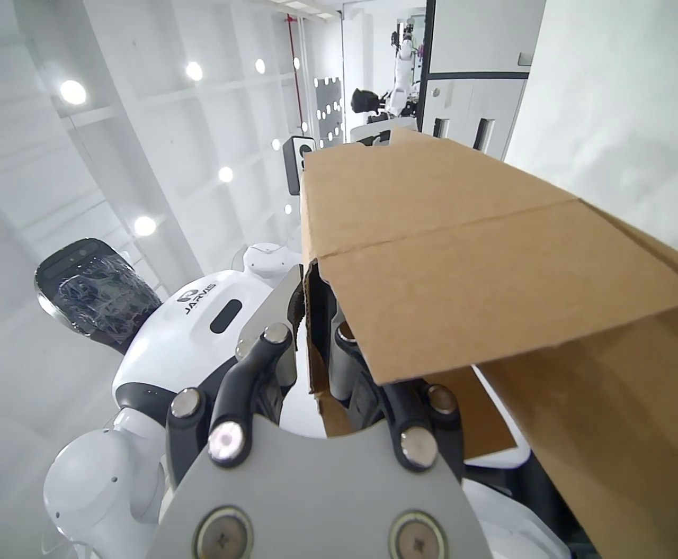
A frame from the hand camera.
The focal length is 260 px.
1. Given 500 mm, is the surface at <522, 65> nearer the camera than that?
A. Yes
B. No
B. No
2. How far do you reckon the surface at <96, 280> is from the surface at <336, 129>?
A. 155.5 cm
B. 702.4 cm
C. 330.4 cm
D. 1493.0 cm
B. 702.4 cm
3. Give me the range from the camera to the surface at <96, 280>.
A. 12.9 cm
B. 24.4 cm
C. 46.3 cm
C. 46.3 cm
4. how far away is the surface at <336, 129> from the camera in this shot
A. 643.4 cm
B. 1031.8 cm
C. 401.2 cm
A. 643.4 cm
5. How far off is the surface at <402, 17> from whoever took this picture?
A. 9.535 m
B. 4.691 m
B. 4.691 m
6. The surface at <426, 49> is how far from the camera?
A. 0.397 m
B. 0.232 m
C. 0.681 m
C. 0.681 m
